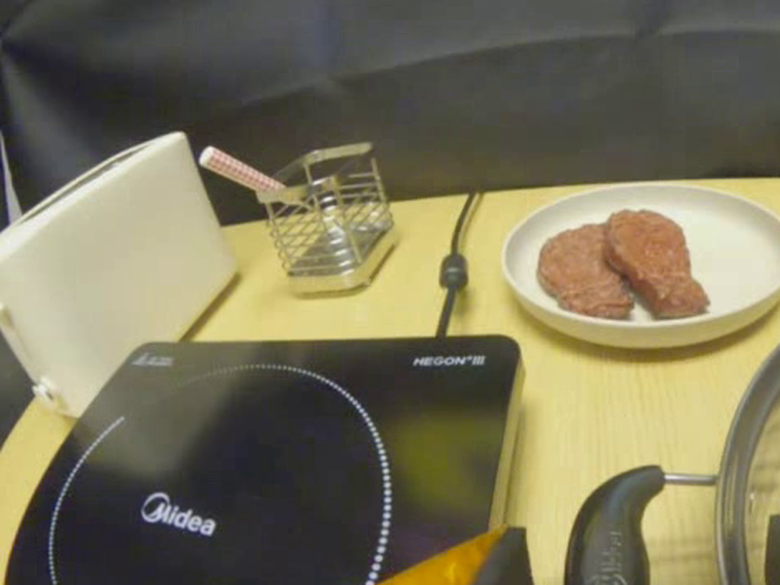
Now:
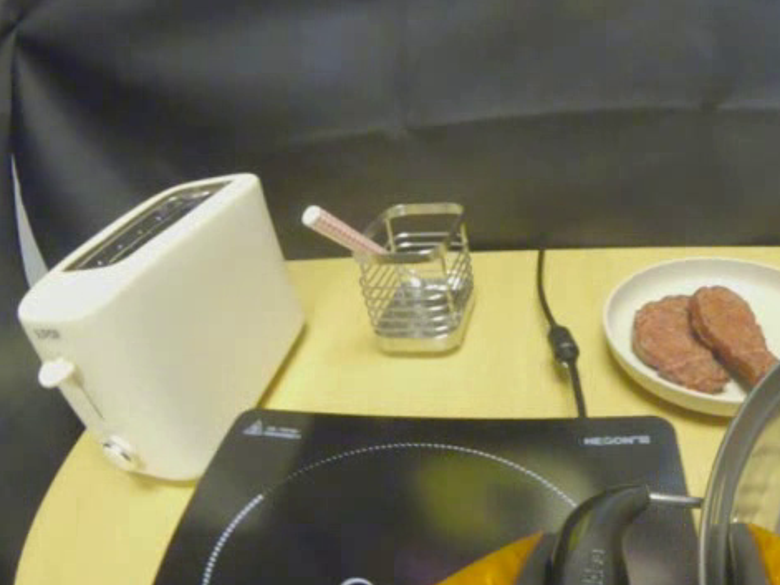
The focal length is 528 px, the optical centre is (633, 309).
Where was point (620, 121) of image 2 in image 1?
[548, 54]
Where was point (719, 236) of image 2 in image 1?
[667, 169]
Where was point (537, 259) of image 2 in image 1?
[469, 201]
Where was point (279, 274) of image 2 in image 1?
[207, 225]
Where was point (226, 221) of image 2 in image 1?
[146, 171]
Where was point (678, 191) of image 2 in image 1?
[619, 124]
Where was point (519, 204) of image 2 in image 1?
[451, 148]
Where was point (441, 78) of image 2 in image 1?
[367, 29]
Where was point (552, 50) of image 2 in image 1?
out of view
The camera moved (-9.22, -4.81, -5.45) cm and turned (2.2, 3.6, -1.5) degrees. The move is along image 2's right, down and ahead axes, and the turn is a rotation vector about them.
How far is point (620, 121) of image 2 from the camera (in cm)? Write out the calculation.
In image 1: (548, 54)
Lens distortion: too large to triangulate
Estimated depth ≈ 52.4 cm
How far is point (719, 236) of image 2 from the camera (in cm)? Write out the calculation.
In image 1: (667, 169)
Lens distortion: too large to triangulate
Estimated depth ≈ 61.6 cm
